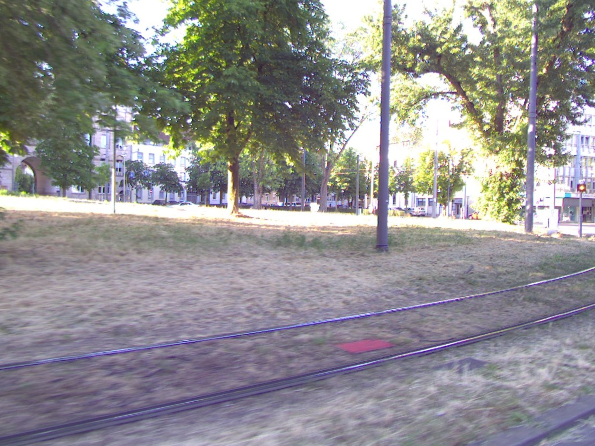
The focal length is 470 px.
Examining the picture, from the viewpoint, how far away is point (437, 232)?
17.4 meters

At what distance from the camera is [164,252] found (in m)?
9.40

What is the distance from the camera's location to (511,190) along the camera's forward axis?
2979cm

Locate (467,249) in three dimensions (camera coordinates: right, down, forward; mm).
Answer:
(4636, 696, 13070)

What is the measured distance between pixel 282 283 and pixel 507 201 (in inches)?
1027

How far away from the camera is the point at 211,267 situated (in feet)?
27.1

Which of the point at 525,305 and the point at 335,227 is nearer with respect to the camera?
the point at 525,305

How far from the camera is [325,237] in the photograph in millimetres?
13863

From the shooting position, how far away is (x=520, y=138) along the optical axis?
2627 cm

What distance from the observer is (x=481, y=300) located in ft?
25.6

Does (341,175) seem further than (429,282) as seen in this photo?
Yes

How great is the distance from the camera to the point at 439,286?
8.98 m

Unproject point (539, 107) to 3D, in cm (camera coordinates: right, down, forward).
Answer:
(1440, -667, 2849)

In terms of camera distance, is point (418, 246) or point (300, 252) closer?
point (300, 252)

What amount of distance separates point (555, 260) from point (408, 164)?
64834 millimetres

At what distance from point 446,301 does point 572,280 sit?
13.3 ft

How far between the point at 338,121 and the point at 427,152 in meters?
52.2

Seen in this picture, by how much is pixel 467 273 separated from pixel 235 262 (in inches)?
196

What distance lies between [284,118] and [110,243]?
853 centimetres

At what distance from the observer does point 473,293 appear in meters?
8.44

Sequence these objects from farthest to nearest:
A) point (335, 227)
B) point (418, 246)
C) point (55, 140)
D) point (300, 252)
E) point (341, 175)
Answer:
point (341, 175)
point (335, 227)
point (418, 246)
point (300, 252)
point (55, 140)

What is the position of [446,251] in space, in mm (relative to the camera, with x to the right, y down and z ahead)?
(3972, 725, 12752)

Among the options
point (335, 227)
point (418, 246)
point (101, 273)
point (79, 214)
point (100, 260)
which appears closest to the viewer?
point (101, 273)
